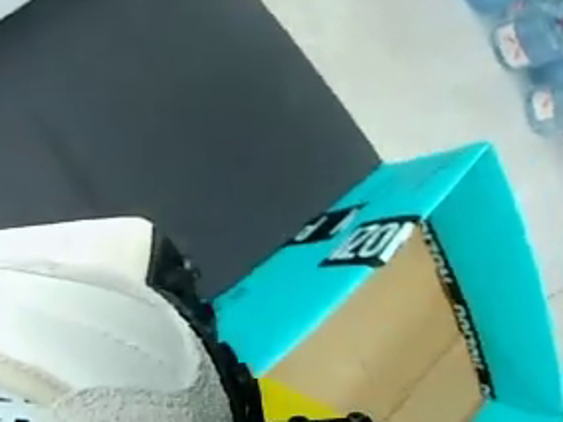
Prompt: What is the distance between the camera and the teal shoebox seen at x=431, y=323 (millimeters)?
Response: 484 millimeters

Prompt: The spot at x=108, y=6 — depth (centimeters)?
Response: 34.4 centimeters

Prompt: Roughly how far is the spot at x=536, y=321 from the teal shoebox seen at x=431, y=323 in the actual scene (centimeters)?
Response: 13.7 centimeters

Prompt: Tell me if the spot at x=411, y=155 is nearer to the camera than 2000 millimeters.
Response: yes

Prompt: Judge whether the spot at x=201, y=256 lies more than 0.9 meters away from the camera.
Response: no

